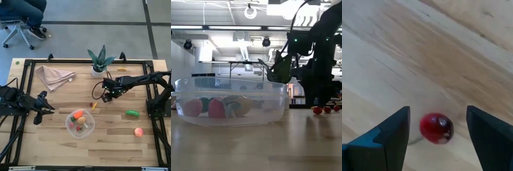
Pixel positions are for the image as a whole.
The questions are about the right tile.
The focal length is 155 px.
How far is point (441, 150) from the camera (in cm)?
12.2
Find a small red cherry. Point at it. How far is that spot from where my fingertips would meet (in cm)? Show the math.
Where the fingertips would meet: pixel (440, 112), depth ≈ 10.9 cm
Small red cherry: pixel (436, 128), depth ≈ 10.8 cm
Ahead = object depth - fingertip depth = 10.8 - 10.9 = -0.1 cm
Right of the fingertips ≈ -0.3 cm
Down from the fingertips ≈ 1.1 cm
Total distance = √(ahead² + right² + down²) = √((-0.1)² + (-0.3)² + 1.1²) = 1.1 cm
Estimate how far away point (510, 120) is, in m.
0.108
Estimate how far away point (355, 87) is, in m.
0.120
